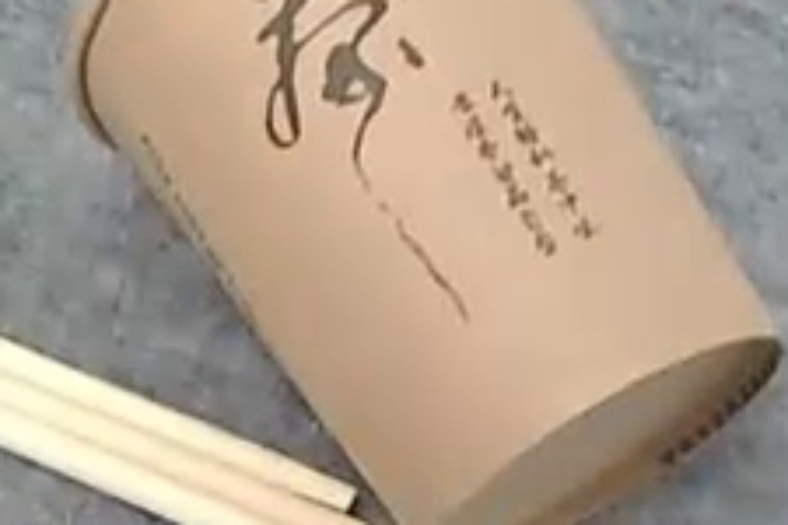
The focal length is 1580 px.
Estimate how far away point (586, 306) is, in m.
0.19
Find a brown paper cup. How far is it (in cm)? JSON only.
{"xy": [334, 47], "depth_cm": 19.7}
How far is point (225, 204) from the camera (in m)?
0.21
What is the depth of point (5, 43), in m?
0.27
